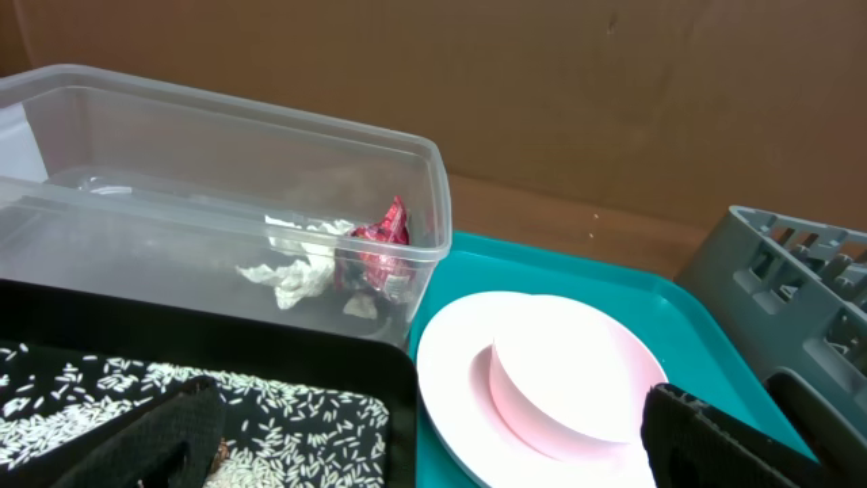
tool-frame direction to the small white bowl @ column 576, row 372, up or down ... down
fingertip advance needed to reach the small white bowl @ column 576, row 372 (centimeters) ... 15.1
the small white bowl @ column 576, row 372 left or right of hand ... right
